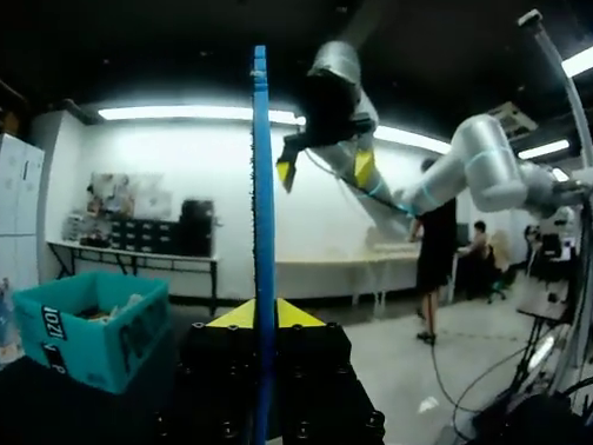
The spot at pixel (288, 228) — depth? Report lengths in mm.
Around 3203mm
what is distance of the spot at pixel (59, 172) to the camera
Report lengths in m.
Around 2.119m
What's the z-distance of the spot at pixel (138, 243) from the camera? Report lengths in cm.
Around 243.0cm
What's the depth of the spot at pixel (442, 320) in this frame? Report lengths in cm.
Around 249.8cm
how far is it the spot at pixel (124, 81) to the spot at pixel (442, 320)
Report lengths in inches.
Around 204.0in
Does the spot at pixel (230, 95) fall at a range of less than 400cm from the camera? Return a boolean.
True
